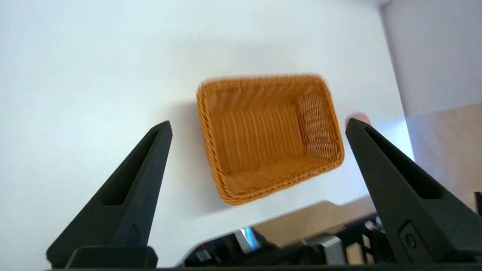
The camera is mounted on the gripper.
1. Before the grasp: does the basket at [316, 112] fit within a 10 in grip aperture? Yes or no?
Yes.
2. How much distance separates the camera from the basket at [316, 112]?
51.9 cm.
